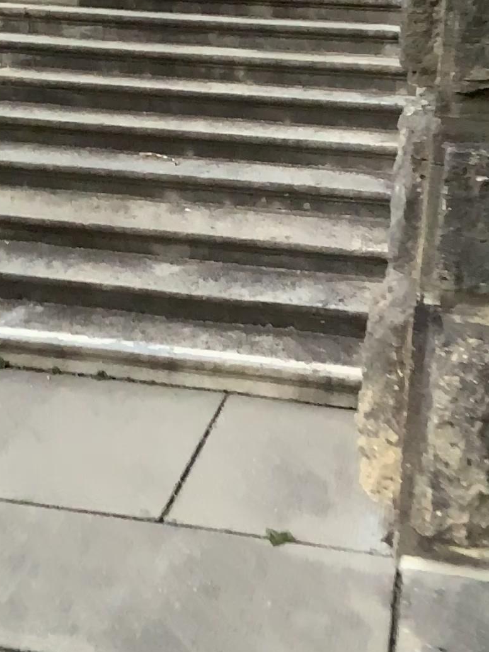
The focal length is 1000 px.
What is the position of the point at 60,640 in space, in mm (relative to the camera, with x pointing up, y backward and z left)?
(-709, -2345, 414)

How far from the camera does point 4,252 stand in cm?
427

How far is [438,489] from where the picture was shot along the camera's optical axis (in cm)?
253

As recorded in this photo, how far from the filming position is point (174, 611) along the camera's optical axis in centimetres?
247

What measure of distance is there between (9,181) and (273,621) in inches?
109

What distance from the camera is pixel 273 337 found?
151 inches

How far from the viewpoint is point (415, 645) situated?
2.37 metres

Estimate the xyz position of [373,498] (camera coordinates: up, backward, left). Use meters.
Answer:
(-0.51, -2.99, -0.38)

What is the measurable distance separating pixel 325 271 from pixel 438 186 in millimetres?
1734

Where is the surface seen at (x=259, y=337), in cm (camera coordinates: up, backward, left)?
(-4, -384, -6)

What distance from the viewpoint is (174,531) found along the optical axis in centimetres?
281

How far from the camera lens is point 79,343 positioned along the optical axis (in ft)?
12.6

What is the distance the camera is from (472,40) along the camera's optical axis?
2175mm

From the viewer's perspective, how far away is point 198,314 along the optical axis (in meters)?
4.00
